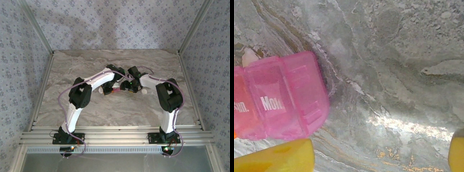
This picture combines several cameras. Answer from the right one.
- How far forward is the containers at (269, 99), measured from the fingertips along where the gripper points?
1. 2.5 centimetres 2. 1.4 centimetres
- 2.
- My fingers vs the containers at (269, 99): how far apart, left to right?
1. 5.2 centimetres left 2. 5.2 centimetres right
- 1.
